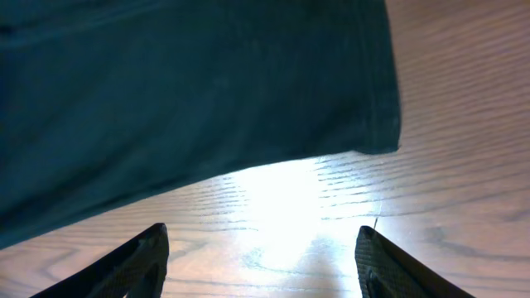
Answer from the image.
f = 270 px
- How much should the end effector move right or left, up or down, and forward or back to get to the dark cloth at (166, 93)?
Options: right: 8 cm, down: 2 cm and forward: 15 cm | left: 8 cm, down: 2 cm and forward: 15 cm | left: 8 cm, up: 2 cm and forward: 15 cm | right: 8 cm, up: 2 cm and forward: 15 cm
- left: 8 cm, up: 2 cm and forward: 15 cm
